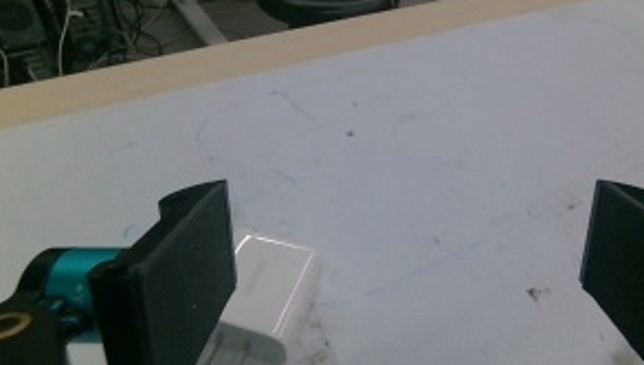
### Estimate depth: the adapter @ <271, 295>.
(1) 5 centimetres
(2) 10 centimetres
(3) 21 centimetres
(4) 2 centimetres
(3)

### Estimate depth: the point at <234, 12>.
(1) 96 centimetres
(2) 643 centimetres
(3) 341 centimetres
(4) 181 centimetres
(4)

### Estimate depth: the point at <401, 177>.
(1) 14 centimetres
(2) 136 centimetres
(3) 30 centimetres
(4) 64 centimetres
(3)

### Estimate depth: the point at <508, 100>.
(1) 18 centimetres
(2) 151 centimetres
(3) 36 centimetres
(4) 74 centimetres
(3)

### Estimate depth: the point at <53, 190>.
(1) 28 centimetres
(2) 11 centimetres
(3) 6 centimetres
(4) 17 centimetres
(1)

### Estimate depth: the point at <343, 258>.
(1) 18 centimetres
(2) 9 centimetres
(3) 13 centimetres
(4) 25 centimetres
(4)

